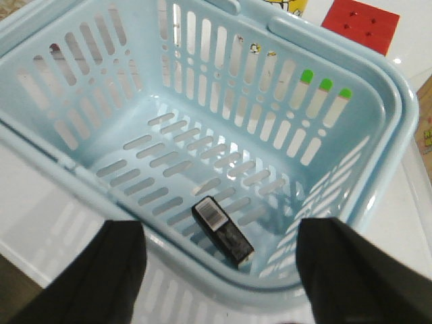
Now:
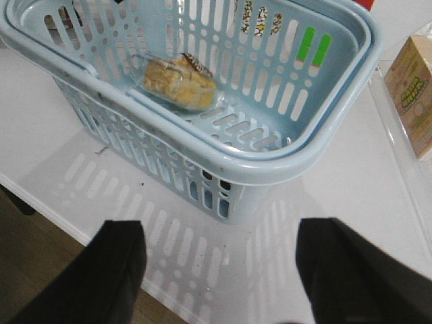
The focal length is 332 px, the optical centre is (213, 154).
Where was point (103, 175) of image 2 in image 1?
[94, 230]
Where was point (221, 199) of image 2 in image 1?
hidden
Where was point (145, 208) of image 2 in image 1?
hidden
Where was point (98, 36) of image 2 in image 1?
[83, 77]
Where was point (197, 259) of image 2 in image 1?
out of view
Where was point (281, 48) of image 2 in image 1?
[292, 95]
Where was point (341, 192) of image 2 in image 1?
hidden
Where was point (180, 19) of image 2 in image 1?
[177, 52]
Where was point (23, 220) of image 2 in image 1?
hidden
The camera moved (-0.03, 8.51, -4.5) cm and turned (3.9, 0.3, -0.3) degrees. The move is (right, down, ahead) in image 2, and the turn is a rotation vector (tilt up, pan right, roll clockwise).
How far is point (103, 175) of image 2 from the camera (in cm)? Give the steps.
In image 1: (94, 230)
Lens distortion: small
Corrected for the turn = (94, 230) rotated by (-3.9, -0.3, 0.3) degrees = (89, 254)
Disparity in y = 254 − 175 = 79 px
Pixels from centre = 254 − 154 = 100 px
Depth = (focal length × move down − pixels from centre × move ahead) ÷ disparity = (332 × 8.51 − 100 × (-4.5)) ÷ 79 = (2825.32 − (-450)) ÷ 79 = 3275.32 ÷ 79 = 41.5 cm
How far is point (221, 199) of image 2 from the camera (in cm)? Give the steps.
In image 1: hidden, so can't triangulate
Depth ≈ 32.8 cm
